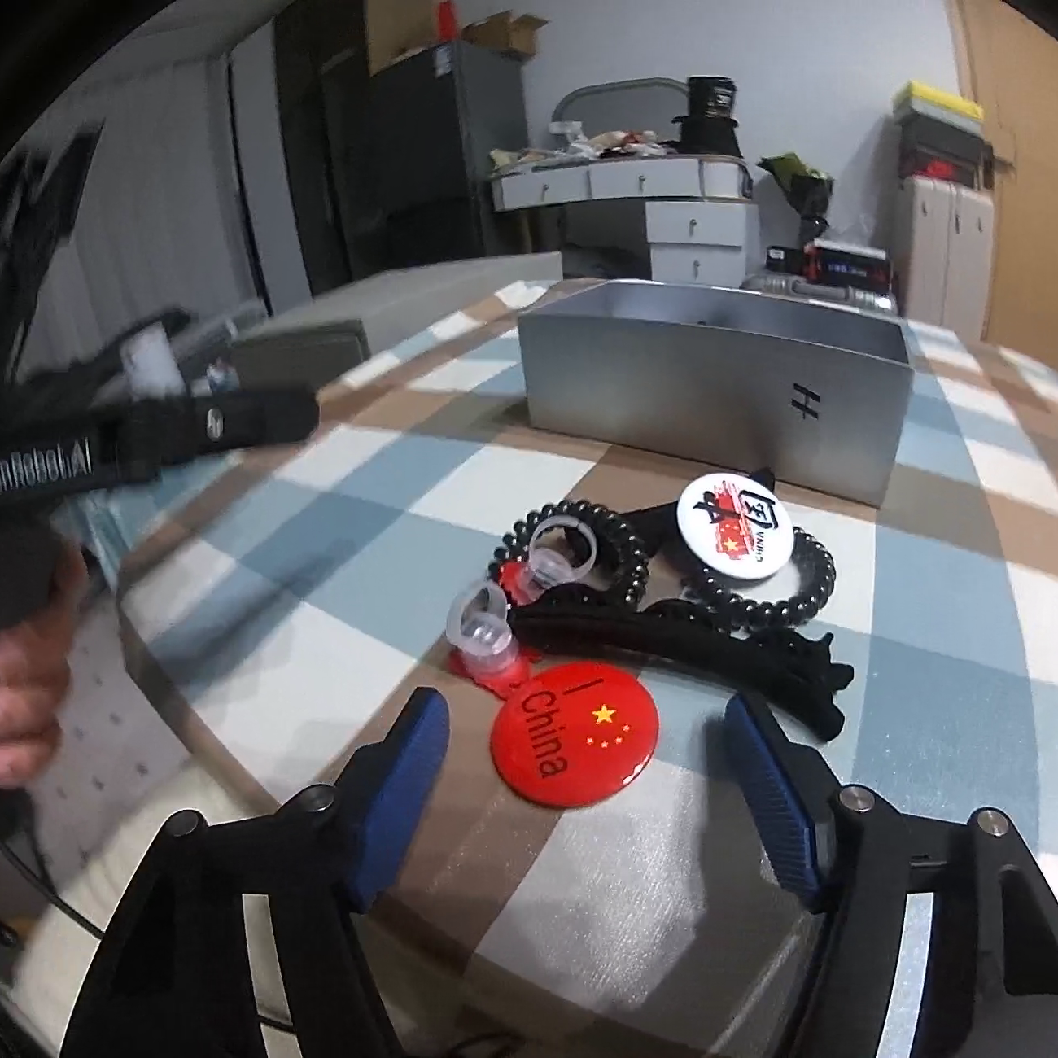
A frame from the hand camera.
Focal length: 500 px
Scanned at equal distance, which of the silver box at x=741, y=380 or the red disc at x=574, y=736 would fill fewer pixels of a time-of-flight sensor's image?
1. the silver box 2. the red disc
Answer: 2. the red disc
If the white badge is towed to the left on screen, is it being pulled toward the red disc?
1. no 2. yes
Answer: 2. yes
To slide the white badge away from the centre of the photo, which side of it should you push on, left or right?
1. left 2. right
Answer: 1. left
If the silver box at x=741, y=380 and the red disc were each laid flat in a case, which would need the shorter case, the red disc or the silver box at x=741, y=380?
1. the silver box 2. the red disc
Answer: 2. the red disc
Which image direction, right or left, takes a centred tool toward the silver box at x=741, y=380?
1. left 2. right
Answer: 2. right
